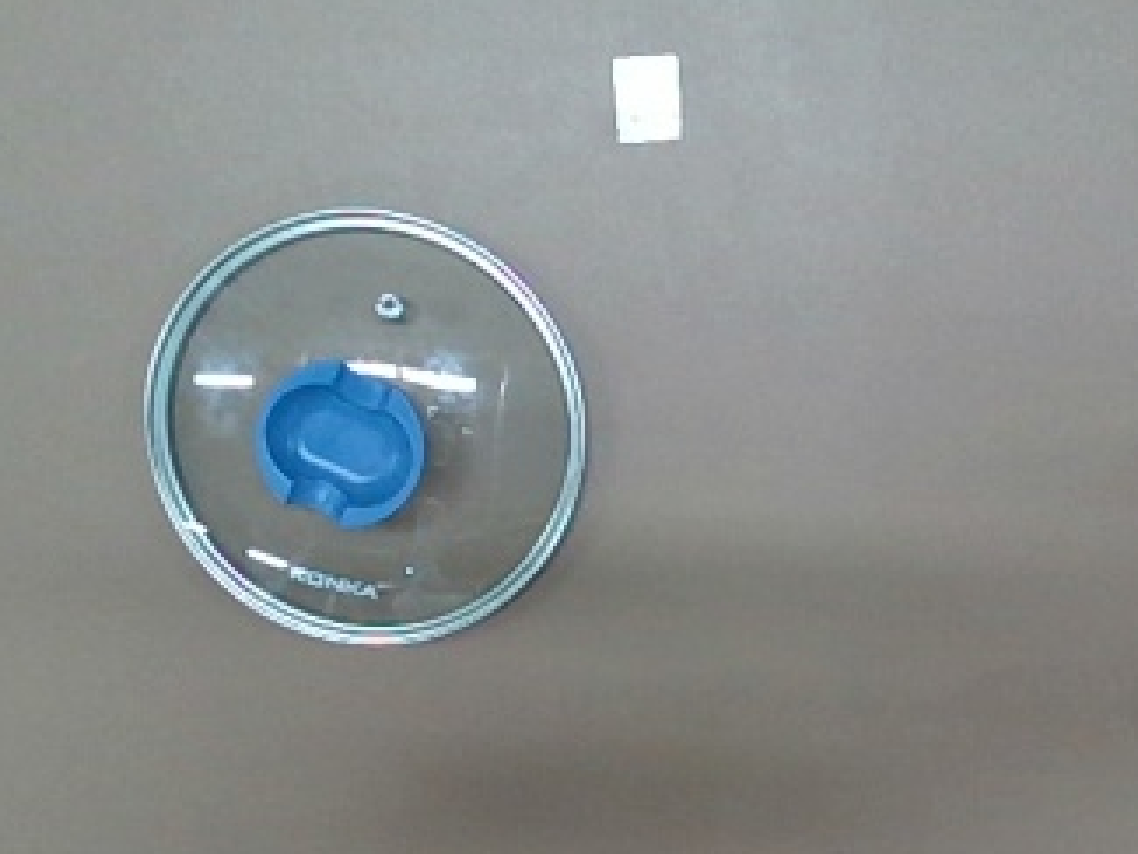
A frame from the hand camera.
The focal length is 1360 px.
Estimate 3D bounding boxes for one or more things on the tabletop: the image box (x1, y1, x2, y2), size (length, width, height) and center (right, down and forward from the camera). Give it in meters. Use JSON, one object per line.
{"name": "glass pot lid", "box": [144, 210, 585, 644], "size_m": [0.165, 0.165, 0.053], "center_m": [-0.080, 0.005, 0.525]}

